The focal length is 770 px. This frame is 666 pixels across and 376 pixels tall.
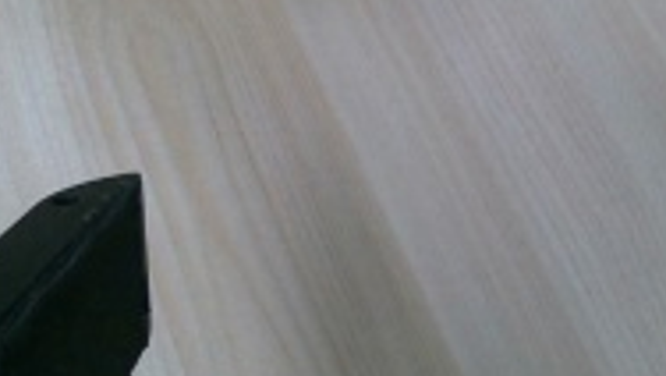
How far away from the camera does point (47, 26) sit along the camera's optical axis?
0.195 m

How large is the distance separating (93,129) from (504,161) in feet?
0.327

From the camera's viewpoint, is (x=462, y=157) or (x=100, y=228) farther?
(x=462, y=157)

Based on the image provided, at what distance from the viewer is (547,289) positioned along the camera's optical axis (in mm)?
177

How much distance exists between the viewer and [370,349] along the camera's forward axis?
6.91 inches

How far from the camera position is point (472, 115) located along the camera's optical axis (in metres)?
0.187

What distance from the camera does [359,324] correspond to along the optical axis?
0.580 feet

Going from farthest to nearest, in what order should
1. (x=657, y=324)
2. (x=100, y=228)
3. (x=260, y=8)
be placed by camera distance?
(x=260, y=8)
(x=657, y=324)
(x=100, y=228)

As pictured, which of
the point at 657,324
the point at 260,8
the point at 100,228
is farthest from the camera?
the point at 260,8

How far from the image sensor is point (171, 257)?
0.181 metres

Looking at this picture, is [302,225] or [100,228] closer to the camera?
[100,228]

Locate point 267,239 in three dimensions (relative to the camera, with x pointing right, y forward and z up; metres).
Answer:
(-0.015, 0.182, -0.012)

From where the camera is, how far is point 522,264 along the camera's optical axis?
7.04 inches

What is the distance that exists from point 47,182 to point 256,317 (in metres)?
0.060

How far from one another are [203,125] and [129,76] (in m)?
0.023

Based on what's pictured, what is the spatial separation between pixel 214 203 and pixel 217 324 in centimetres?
2.8

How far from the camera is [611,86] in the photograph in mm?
188

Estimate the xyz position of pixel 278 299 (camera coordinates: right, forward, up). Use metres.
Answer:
(-0.012, 0.178, -0.025)

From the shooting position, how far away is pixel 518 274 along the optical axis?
178 millimetres

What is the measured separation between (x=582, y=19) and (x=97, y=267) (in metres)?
0.149

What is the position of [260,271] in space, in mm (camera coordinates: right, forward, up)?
(-17, 180, -19)

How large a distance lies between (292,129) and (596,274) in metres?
0.080

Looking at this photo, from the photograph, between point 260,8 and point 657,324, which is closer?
point 657,324
